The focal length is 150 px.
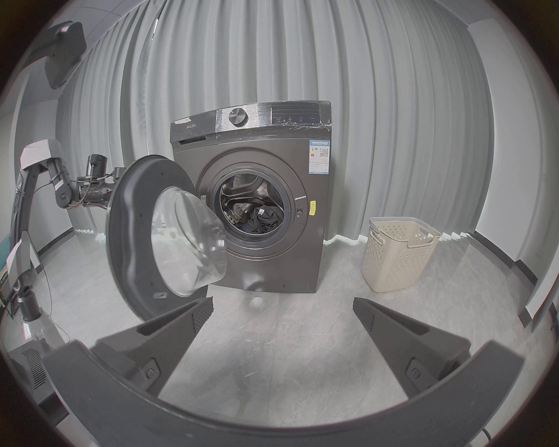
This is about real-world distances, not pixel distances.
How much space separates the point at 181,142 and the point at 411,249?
42.84 inches

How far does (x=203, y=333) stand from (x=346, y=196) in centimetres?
123.7

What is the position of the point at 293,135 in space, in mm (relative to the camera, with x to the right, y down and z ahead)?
(43, -276, 434)

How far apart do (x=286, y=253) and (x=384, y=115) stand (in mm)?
1121

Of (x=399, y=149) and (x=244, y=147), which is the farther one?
(x=399, y=149)

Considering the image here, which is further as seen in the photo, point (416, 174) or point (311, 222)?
point (416, 174)

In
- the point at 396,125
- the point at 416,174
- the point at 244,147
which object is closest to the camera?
the point at 244,147

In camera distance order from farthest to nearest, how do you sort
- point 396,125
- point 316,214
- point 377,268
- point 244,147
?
1. point 396,125
2. point 377,268
3. point 316,214
4. point 244,147

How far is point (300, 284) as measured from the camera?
0.707 meters

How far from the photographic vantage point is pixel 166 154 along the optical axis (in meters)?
0.947

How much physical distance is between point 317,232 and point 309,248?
7.9 cm

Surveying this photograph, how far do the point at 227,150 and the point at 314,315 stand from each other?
0.784 metres

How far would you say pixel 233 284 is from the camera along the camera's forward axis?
0.758 meters

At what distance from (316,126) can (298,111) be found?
7.4 cm

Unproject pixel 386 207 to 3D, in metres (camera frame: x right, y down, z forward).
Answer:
(0.857, -0.129, 1.063)

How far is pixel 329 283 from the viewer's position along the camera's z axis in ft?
2.664

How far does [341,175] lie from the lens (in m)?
1.006

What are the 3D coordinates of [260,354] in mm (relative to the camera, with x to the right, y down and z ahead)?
(-77, 517, 475)

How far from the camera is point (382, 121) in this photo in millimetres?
794

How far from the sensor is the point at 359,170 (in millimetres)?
978

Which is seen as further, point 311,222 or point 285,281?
point 285,281

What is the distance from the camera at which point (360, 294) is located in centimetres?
71.7

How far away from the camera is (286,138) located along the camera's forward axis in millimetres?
441
